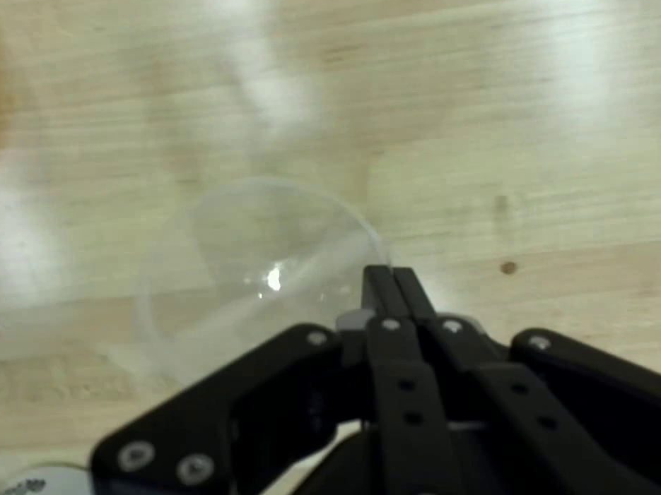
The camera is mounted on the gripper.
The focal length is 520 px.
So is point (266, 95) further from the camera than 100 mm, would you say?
yes
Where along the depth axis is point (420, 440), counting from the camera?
Maybe 82 mm.
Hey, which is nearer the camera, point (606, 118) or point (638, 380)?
Point (638, 380) is nearer the lens.
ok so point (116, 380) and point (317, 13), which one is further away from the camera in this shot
It would be point (116, 380).
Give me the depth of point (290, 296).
The camera is 217 mm from point (290, 296).
